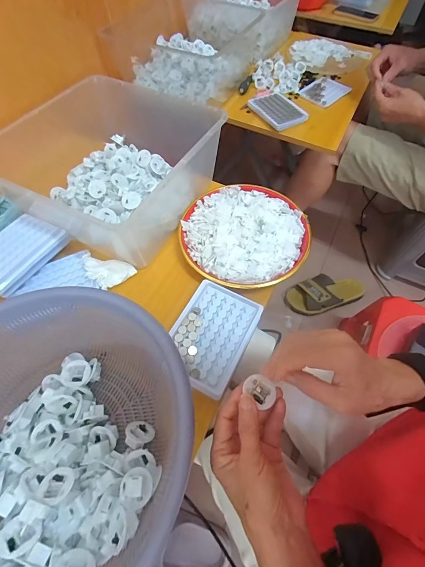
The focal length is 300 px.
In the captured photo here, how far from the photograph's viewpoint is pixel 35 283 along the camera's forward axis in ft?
1.561

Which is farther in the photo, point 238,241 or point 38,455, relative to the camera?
point 238,241

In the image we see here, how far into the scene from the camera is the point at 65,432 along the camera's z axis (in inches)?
14.22

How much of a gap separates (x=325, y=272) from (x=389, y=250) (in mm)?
252

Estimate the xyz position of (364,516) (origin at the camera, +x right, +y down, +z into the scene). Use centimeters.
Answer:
(15.2, 22.8, 30.9)

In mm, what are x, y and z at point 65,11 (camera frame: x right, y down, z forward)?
(-292, -543, 556)

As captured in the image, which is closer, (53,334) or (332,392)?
(332,392)

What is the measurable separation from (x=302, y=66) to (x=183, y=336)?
822 millimetres

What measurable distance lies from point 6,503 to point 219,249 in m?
0.362

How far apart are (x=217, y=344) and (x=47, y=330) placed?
208 mm

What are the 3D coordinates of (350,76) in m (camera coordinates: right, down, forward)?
(0.390, -0.585, 0.752)

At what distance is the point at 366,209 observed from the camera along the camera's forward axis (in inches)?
43.63

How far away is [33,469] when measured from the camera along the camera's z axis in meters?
0.338

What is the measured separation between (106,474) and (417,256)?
97.0 cm

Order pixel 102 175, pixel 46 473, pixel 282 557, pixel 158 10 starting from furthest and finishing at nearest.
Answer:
pixel 158 10, pixel 102 175, pixel 46 473, pixel 282 557

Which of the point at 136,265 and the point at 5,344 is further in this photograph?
the point at 136,265

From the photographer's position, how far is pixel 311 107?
70.0 cm

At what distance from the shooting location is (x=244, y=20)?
70.3cm

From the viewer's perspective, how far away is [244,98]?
729mm

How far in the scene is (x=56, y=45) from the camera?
0.593 m

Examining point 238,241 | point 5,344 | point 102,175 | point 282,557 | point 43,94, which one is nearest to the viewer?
point 282,557

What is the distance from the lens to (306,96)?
0.719 metres

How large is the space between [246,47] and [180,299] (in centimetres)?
78.6
